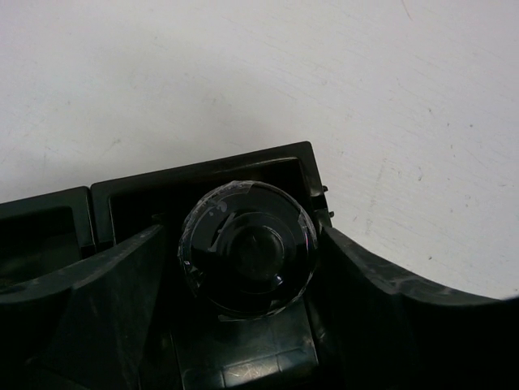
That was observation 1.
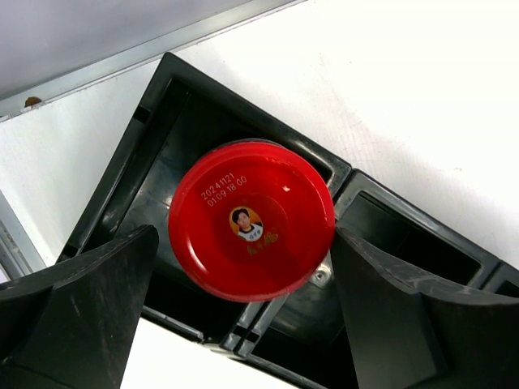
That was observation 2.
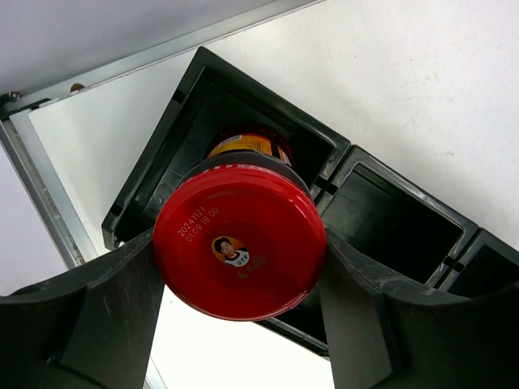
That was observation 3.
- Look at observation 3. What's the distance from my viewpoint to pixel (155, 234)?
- 4.6 inches
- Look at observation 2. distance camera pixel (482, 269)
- 8.0 inches
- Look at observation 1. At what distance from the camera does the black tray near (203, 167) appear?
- 6.6 inches
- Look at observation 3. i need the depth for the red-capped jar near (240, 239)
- 4.5 inches
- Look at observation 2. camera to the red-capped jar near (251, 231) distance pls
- 4.8 inches
